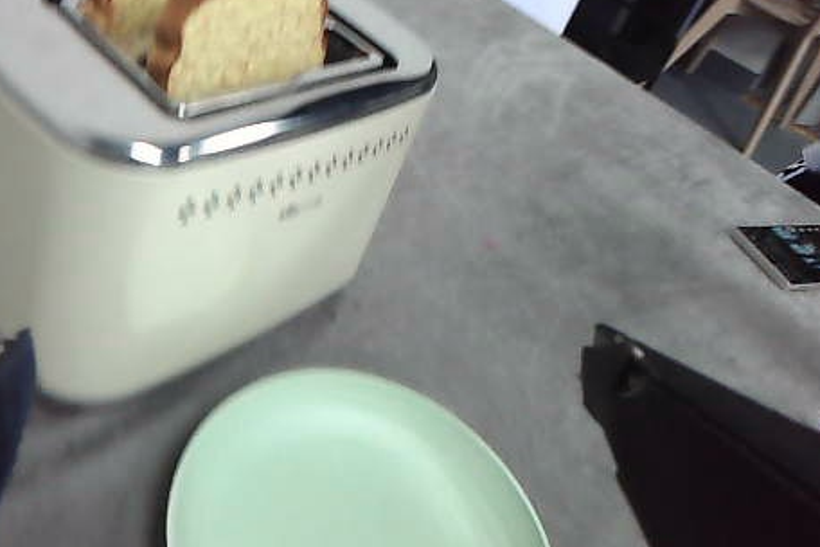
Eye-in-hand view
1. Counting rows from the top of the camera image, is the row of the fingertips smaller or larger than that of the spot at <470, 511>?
smaller
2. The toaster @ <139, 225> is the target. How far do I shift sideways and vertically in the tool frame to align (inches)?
left by 3.0 inches; down by 2.7 inches
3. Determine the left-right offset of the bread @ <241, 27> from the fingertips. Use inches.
left by 1.4 inches
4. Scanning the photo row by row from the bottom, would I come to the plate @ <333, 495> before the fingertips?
yes
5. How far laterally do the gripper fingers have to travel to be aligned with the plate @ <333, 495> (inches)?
right by 0.4 inches
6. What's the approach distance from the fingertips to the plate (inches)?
around 9.2 inches
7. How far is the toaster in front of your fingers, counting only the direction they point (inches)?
around 8.4 inches
